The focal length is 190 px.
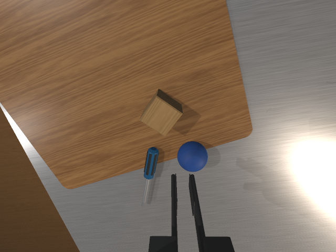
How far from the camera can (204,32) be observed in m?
0.208

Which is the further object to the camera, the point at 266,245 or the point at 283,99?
the point at 266,245

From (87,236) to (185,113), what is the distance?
300 millimetres

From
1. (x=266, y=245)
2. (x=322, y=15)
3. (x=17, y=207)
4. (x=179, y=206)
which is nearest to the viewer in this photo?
(x=322, y=15)

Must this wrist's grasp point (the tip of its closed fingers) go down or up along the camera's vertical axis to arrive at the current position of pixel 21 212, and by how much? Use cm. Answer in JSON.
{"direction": "down", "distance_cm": 54.3}

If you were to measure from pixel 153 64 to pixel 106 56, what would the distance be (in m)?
0.055

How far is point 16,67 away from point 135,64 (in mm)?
145

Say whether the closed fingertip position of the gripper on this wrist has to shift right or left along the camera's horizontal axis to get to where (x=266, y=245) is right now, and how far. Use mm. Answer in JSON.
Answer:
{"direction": "right", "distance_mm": 171}

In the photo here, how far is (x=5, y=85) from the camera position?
237 mm

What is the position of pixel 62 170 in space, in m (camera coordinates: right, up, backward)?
(-0.161, -0.067, -0.289)

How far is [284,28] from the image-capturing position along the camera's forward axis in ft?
0.681

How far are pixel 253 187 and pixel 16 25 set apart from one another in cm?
37.5

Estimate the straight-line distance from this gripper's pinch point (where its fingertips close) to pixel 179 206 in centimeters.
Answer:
18.8

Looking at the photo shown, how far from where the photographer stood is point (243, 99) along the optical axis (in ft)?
0.782

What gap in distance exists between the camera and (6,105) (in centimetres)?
24.8

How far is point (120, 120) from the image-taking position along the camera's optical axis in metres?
0.254

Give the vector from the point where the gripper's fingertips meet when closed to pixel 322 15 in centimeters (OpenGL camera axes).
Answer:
(15.2, 16.1, -4.7)

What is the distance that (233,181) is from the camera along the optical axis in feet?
0.964

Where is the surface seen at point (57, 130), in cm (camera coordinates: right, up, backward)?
(-15.3, -0.6, -26.2)

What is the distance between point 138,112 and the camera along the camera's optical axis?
0.248 metres

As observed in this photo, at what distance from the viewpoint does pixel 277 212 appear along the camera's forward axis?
0.318m

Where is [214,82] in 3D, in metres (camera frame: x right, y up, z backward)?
(0.057, 0.053, -0.230)

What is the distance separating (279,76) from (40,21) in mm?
279

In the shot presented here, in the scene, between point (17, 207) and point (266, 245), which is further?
point (17, 207)

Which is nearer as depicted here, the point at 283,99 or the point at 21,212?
the point at 283,99

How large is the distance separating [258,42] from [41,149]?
31.7cm

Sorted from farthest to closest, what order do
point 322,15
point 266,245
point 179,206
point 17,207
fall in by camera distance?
point 17,207 → point 266,245 → point 179,206 → point 322,15
